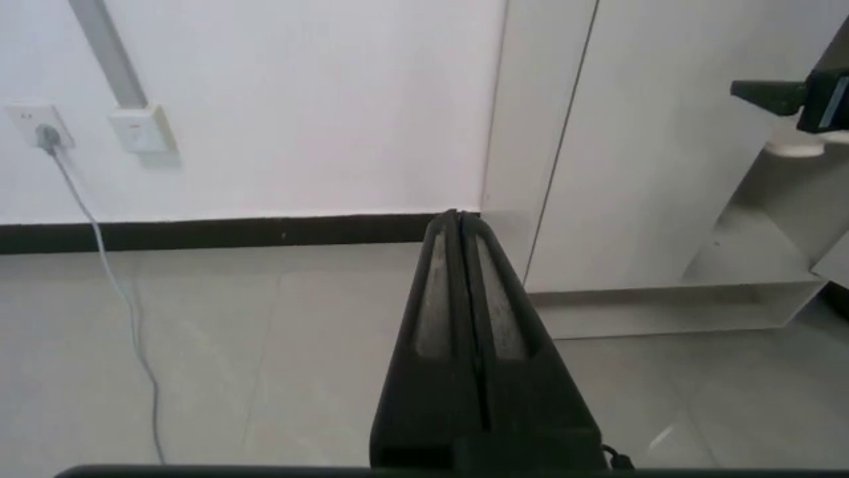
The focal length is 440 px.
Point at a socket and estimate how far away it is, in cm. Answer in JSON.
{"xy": [37, 122], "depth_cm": 49.2}
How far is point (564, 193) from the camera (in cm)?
37.2
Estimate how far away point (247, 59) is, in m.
0.467
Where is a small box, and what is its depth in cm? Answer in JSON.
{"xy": [139, 129], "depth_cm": 48.8}
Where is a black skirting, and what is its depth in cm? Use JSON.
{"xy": [239, 235], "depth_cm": 60.6}
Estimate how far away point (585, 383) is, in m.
0.515
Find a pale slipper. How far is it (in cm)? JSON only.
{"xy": [800, 150], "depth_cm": 38.4}
